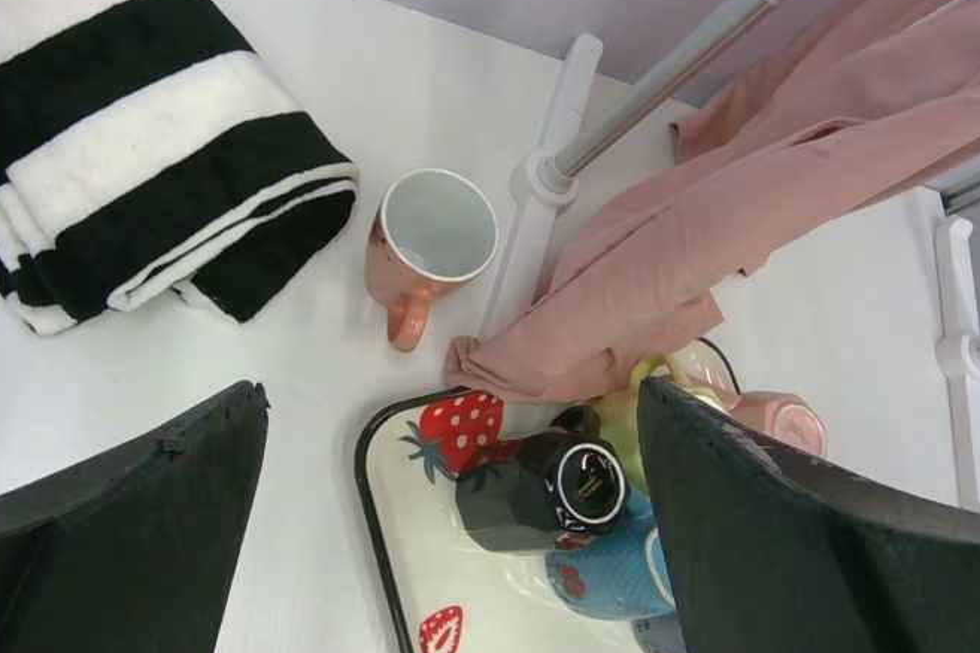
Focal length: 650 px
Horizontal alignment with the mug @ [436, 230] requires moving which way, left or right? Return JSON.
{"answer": "left"}
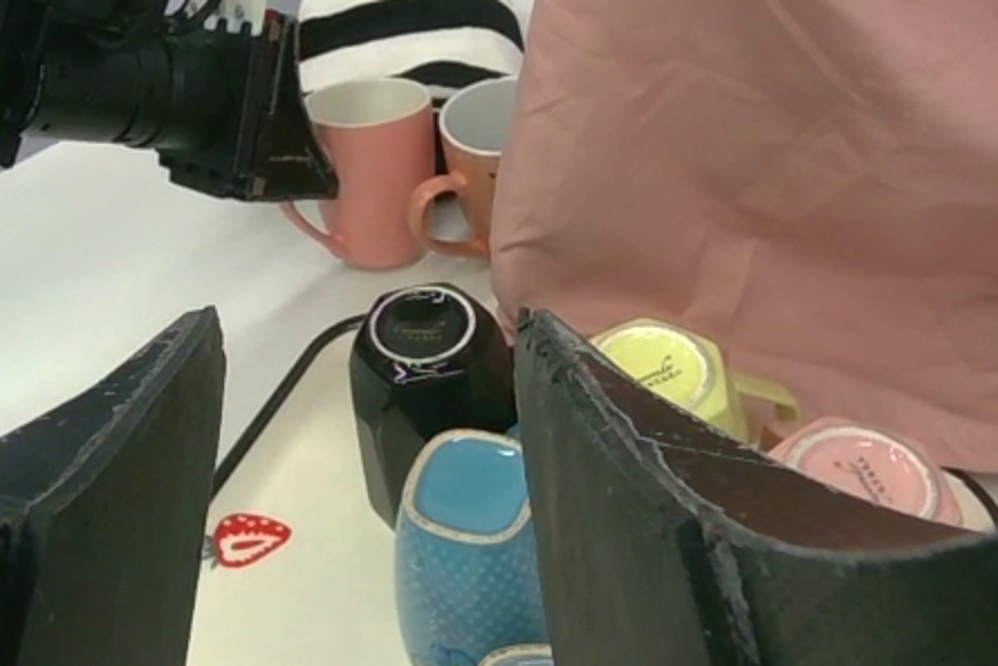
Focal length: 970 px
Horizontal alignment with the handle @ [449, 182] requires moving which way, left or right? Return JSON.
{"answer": "right"}
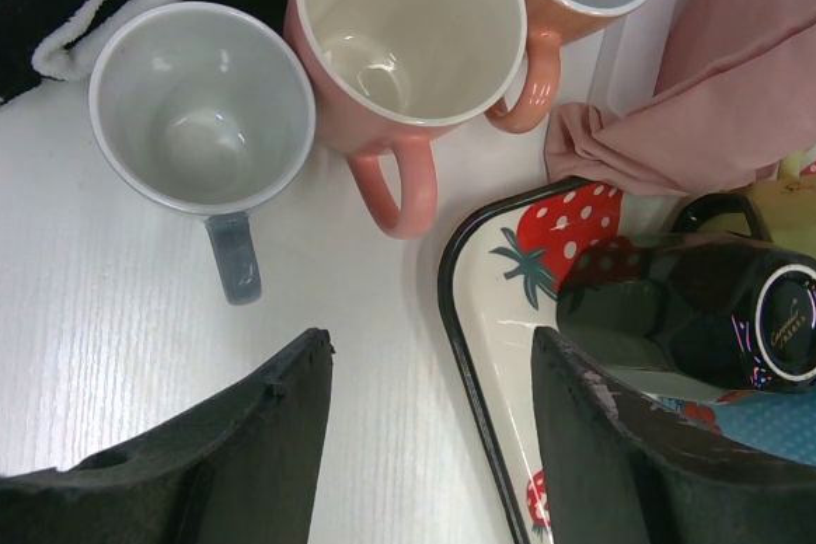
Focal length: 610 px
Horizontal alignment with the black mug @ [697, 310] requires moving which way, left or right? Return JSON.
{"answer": "right"}
